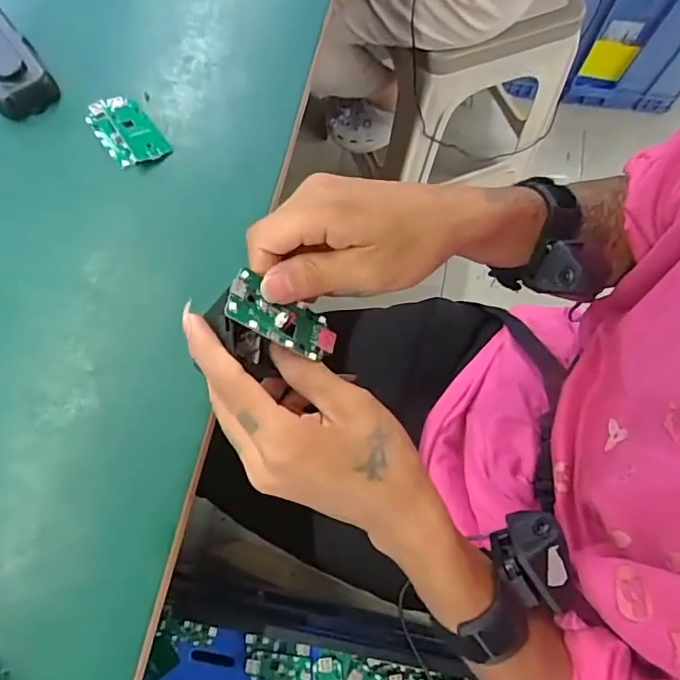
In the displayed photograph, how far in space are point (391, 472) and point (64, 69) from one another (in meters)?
0.433

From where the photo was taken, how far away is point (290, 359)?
280 mm

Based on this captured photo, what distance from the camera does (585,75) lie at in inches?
52.49

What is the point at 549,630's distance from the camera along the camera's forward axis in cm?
32.1

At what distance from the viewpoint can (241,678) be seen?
0.520 metres

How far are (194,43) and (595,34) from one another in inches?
42.55

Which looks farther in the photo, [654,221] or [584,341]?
[584,341]

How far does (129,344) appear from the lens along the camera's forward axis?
387mm

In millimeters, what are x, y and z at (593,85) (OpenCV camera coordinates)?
(657, -660, 1360)

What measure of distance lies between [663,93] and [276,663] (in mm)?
1559

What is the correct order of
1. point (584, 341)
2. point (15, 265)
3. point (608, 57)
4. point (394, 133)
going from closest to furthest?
point (15, 265)
point (584, 341)
point (394, 133)
point (608, 57)

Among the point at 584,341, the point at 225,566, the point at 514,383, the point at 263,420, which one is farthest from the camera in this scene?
the point at 225,566

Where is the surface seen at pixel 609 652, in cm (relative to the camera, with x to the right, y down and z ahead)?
(16.2, 18.8, 31.3)

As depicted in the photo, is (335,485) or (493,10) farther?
(493,10)

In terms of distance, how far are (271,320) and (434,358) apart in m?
0.314

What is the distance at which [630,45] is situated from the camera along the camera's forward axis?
48.94 inches

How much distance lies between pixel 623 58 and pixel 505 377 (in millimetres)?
1189

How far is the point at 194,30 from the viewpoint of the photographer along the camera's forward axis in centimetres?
48.0

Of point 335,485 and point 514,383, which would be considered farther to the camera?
point 514,383

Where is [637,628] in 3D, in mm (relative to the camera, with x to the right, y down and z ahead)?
(157, 152, 275)

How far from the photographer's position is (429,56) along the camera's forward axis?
0.822m

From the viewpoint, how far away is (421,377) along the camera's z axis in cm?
54.9

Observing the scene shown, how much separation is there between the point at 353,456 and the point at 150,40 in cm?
43.3
